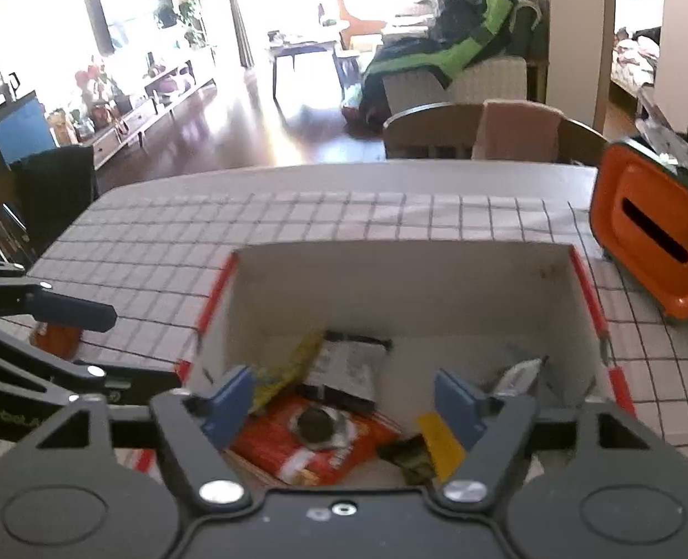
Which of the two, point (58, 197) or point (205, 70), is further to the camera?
point (205, 70)

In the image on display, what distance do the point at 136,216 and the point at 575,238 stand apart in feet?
2.165

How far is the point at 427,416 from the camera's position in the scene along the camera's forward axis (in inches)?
10.69

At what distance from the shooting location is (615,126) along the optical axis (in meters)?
2.400

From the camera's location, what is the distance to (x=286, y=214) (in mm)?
562

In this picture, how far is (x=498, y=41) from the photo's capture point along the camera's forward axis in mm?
1612

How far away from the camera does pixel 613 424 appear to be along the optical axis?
7.0 centimetres

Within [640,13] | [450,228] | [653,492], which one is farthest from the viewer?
[640,13]

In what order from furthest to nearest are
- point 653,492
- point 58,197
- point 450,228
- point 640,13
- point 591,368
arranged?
1. point 640,13
2. point 58,197
3. point 450,228
4. point 591,368
5. point 653,492

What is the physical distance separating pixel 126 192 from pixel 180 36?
4031mm

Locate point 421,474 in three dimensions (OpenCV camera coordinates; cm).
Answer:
(5.2, 13.0, 25.0)

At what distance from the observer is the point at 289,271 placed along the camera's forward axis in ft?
1.134

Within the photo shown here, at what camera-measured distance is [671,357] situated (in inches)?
11.98

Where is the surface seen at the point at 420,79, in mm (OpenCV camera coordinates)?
(344, -899, 1687)

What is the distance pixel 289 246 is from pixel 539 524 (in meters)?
0.302

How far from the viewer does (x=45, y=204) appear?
1054mm

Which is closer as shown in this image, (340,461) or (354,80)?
(340,461)

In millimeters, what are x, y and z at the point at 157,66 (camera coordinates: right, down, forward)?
(-1753, -1997, 3238)

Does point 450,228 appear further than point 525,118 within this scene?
No

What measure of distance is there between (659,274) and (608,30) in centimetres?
196.4

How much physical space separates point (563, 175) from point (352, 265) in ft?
1.387

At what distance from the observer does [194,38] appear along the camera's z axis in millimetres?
3751

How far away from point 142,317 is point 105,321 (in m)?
0.250
